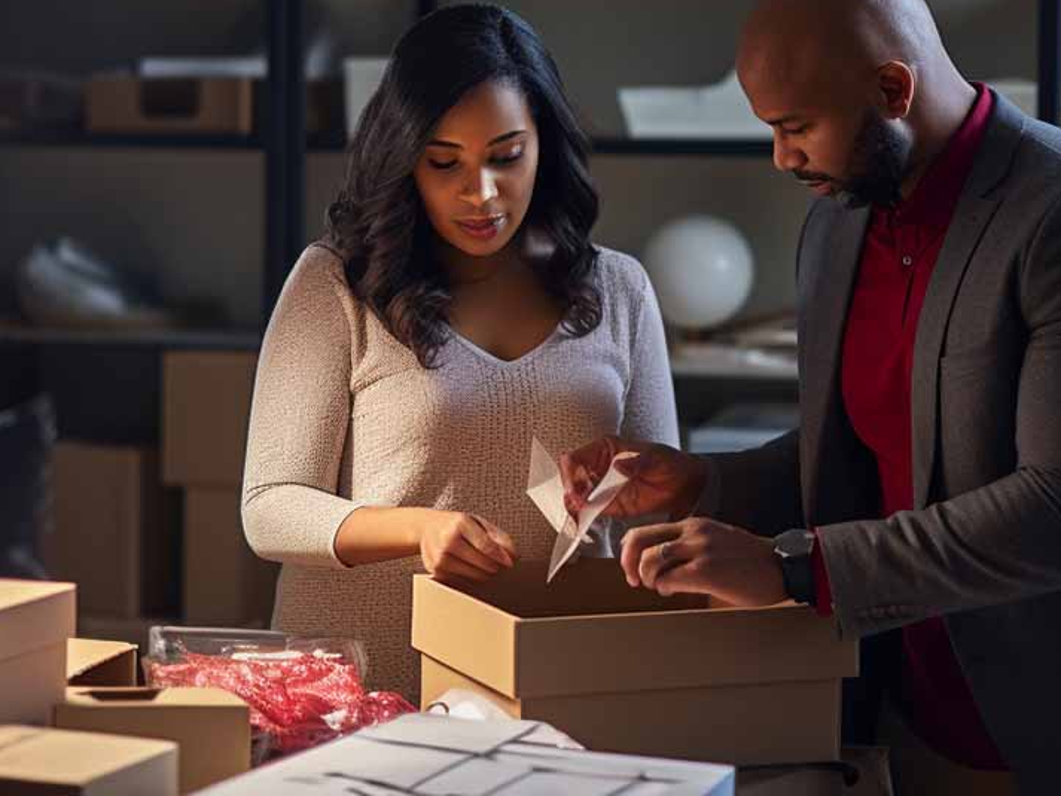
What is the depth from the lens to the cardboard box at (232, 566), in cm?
370.5
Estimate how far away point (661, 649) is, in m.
1.59
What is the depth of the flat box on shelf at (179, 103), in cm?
375.4
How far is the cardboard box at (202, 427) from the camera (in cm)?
368.8
